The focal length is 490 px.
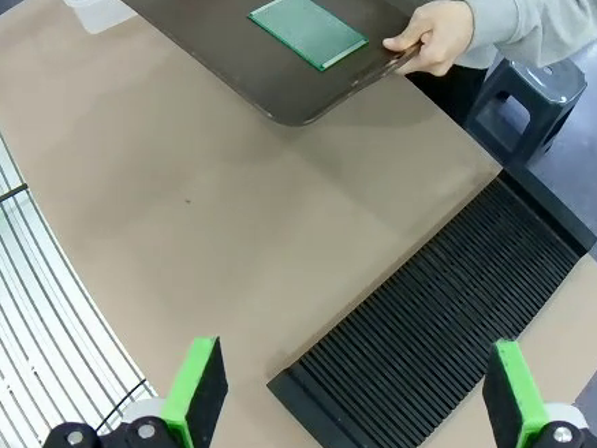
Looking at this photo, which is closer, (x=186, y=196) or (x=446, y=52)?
(x=446, y=52)

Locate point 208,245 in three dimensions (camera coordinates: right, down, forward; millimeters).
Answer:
(-122, 29, 658)

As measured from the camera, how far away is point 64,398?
0.689 meters

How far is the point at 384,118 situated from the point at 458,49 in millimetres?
221

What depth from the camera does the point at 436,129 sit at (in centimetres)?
75.3

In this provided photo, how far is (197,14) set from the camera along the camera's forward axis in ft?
1.943

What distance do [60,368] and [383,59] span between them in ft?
2.189

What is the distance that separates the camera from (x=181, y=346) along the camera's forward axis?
1.978ft

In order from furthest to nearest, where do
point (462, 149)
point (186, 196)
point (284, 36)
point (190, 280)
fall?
point (462, 149) > point (186, 196) > point (190, 280) > point (284, 36)

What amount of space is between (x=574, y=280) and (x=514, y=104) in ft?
4.194

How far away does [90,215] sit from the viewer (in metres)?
0.667

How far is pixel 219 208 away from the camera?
68.0cm

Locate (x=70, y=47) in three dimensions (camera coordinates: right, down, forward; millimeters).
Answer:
(-420, -314, 788)

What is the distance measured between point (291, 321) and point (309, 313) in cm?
2.5

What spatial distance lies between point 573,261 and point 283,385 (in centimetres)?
45.1

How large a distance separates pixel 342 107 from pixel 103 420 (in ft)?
2.026

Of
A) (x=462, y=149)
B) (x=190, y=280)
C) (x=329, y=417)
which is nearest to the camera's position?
(x=329, y=417)

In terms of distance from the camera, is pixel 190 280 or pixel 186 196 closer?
pixel 190 280

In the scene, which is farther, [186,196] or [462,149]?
[462,149]

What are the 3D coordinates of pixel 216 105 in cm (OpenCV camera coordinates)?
(-13.0, -18.3, 74.8)

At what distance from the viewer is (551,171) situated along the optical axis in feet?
5.626

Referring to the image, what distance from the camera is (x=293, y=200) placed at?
690mm

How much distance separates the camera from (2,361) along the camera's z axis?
701 millimetres
